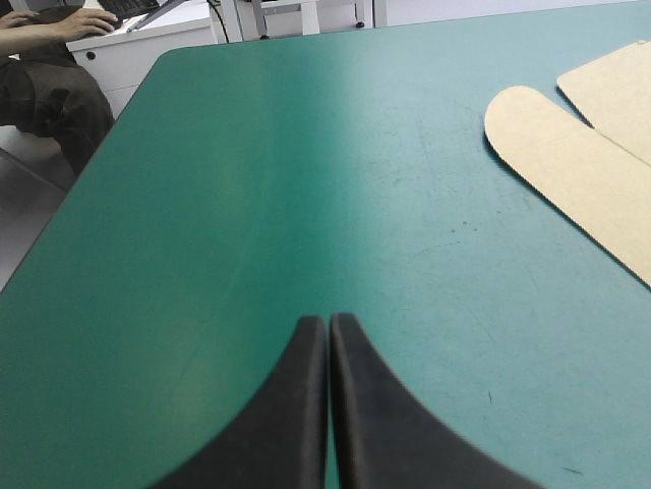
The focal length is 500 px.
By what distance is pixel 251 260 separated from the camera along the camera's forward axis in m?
0.394

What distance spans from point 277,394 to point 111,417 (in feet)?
0.888

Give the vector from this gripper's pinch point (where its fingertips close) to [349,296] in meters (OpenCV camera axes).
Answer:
(0.018, 0.023, 0.232)

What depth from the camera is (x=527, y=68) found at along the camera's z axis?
573 mm

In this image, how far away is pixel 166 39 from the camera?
4.422 feet

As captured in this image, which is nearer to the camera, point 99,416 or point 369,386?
point 369,386

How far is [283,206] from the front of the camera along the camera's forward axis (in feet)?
1.444

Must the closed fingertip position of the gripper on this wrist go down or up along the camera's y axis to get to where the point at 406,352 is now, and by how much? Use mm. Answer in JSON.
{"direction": "down", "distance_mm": 51}

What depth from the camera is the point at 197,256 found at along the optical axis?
0.405 meters

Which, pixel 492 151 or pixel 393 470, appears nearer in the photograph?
pixel 393 470

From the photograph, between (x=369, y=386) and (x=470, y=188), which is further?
(x=470, y=188)

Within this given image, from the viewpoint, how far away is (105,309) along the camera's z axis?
375mm

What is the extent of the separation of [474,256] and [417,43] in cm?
39.5

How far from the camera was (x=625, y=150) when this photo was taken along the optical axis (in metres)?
0.437

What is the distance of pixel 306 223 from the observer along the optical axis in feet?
1.376

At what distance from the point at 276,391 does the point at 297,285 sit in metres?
0.285

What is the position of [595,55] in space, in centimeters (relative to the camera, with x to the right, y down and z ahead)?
(31.0, -18.5, 57.7)

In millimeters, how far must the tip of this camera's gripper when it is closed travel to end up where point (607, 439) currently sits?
215

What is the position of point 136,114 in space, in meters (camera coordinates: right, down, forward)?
(-0.223, -0.126, 0.610)

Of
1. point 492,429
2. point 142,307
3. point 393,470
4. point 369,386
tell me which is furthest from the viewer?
point 142,307

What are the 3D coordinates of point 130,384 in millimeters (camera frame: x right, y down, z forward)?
(-122, 105, 323)

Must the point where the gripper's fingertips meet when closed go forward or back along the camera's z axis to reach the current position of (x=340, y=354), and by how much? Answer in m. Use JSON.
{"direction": "back", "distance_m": 0.024}

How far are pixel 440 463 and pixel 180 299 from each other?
13.17 inches

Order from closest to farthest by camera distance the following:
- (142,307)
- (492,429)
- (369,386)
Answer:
(369,386) < (492,429) < (142,307)

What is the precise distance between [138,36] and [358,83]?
0.963m

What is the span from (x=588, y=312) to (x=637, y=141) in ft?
0.686

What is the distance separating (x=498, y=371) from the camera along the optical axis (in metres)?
0.295
